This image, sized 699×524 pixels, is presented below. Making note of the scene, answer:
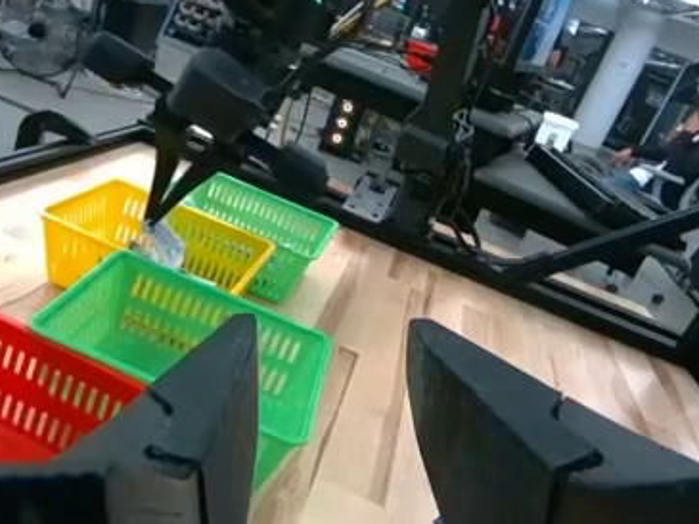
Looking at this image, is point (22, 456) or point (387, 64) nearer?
point (22, 456)

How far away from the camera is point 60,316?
331 mm

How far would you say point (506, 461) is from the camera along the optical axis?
73 millimetres

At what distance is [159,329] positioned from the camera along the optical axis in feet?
1.367

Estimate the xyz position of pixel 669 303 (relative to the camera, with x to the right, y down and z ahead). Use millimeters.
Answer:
(427, 54, 885)

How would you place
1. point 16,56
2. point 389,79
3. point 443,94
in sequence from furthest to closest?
point 16,56 → point 389,79 → point 443,94

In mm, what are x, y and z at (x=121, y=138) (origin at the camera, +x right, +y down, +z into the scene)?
(-299, -161, 778)

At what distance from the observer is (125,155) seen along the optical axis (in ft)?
2.485

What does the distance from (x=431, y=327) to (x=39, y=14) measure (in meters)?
4.104

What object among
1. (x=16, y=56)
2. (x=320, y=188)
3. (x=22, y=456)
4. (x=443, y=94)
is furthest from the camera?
(x=16, y=56)

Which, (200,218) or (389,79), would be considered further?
(389,79)

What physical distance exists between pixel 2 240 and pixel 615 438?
20.72 inches

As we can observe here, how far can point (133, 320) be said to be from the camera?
415 mm

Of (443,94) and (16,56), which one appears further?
(16,56)

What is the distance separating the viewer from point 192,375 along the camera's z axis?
79mm

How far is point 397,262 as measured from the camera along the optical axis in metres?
0.754

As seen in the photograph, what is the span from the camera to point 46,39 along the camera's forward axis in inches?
137.26

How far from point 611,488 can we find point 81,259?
1.440 feet

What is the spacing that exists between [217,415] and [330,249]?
0.651 m

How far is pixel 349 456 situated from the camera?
0.413 meters

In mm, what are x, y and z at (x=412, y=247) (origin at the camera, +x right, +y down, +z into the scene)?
(77, -19, 798)

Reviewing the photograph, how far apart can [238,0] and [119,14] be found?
3.942m

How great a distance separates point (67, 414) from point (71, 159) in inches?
17.81
